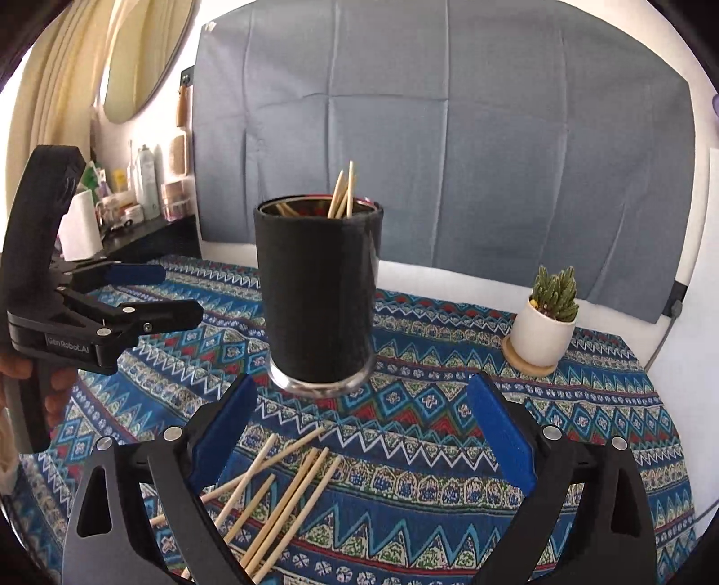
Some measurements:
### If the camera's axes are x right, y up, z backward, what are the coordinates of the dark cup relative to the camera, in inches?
(-1.1, 0.9, -7.5)

